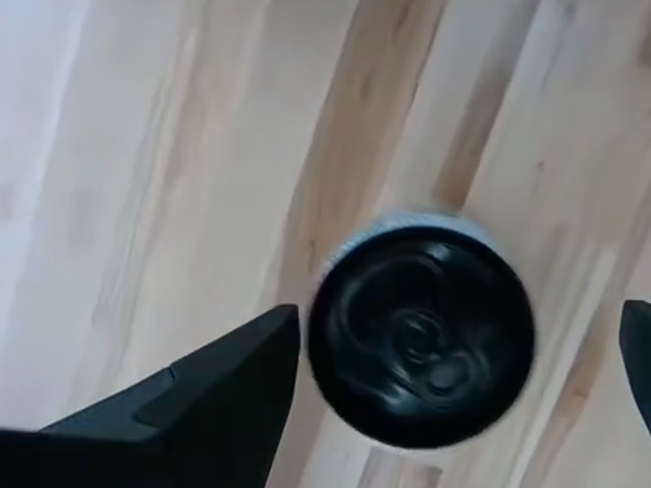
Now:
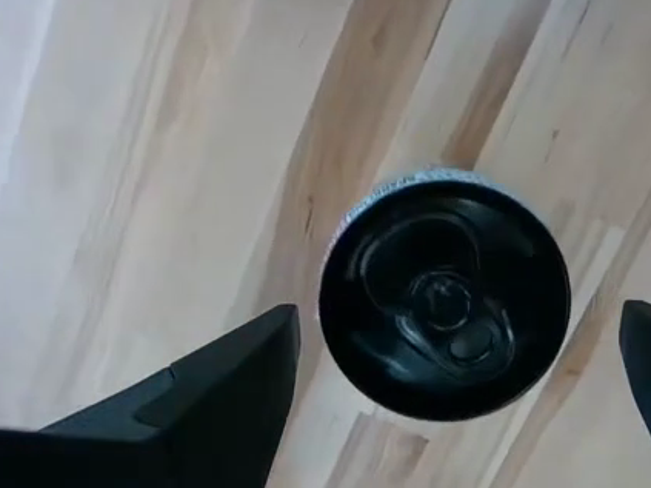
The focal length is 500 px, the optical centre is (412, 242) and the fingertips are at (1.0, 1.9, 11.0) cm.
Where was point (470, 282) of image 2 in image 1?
[442, 318]
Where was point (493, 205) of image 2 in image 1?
[461, 247]
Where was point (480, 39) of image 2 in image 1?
[460, 83]
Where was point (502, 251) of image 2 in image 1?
[467, 285]
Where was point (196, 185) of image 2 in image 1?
[203, 237]
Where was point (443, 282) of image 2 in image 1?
[417, 318]
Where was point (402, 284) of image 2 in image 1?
[381, 320]
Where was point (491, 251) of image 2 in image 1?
[457, 286]
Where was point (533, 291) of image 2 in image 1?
[500, 319]
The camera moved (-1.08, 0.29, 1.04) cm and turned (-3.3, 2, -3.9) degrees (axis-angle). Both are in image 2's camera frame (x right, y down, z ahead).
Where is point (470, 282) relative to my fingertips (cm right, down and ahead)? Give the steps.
Match in image 1: (442, 318)
Lens distortion: small
Without the rotation = (442, 318) rotated by (3.3, -2, 3.9) degrees = (420, 290)
Disparity in x = 420 - 470 = -50 px
Pixels from centre = 420 - 412 = 8 px
Depth = (focal length × move right - pixels from centre × move ahead) / disparity = (500 × (-1.08) - 8 × 1.04) / (-50) = (-540 - 8.32) / (-50) = -548.32 / (-50) = 11.0 cm
Right of the camera = (x - centre x) × depth / focal length = (470 - 412) × 11.0 / 500 = 1.3 cm
Down from the camera = (y - centre y) × depth / focal length = (282 - 242) × 11.0 / 500 = 0.9 cm
Offset = (right, down, depth) - fingertips = (1.3, 0.9, 11.0) - (1.0, 1.9, 11.0) = (0.3, -1.0, 0.0) cm
Between the fingers? yes
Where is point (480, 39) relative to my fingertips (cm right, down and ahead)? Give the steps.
Match in image 1: (460, 83)
Lens distortion: small
Without the rotation = (460, 83) rotated by (3.3, -2, 3.9) degrees = (455, 54)
Disparity in x = 455 - 480 = -25 px
Pixels from centre = 455 - 412 = 43 px
Depth = (focal length × move right - pixels from centre × move ahead) / disparity = (500 × (-1.08) - 43 × 1.04) / (-25) = (-540 - 44.72) / (-25) = -584.72 / (-25) = 23.4 cm
Right of the camera = (x - centre x) × depth / focal length = (480 - 412) × 23.4 / 500 = 3.2 cm
Down from the camera = (y - centre y) × depth / focal length = (39 - 242) × 23.4 / 500 = -9.5 cm
Offset = (right, down, depth) - fingertips = (3.2, -9.5, 23.4) - (1.0, 1.9, 11.0) = (2.2, -11.4, 12.4) cm
Between the fingers? no
